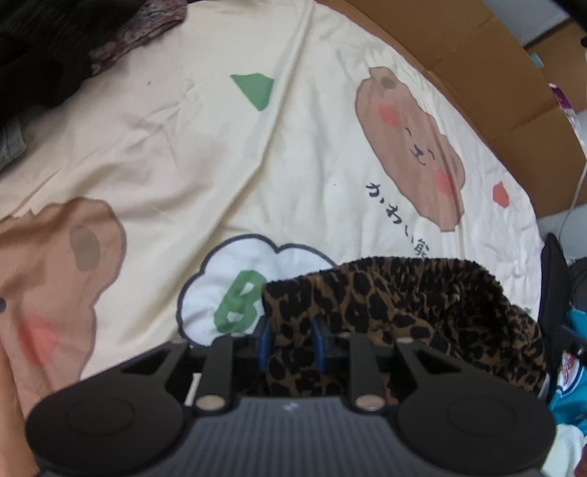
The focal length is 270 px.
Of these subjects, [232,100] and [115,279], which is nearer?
[115,279]

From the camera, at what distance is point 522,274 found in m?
0.38

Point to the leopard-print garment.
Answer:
(404, 305)

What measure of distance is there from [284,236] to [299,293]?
6.7 centimetres

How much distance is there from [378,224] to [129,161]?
221mm

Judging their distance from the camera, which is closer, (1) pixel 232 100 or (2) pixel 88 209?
(2) pixel 88 209

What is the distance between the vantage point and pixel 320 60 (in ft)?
0.85

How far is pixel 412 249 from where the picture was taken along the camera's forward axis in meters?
0.26

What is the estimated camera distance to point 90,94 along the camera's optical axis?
14.8 centimetres

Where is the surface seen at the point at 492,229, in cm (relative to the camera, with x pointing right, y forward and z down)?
(32.1, 34.8, -4.6)

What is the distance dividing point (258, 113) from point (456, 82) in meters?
0.49

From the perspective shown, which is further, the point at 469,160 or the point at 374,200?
the point at 469,160

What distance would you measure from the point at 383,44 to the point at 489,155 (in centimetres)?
28.9

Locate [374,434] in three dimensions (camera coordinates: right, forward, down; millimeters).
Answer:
(18, 48, 38)

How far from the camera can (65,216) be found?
139 millimetres

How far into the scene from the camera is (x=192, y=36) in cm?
20.0

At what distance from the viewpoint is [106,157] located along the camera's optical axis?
0.15 metres

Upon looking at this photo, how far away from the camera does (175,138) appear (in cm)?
18.1
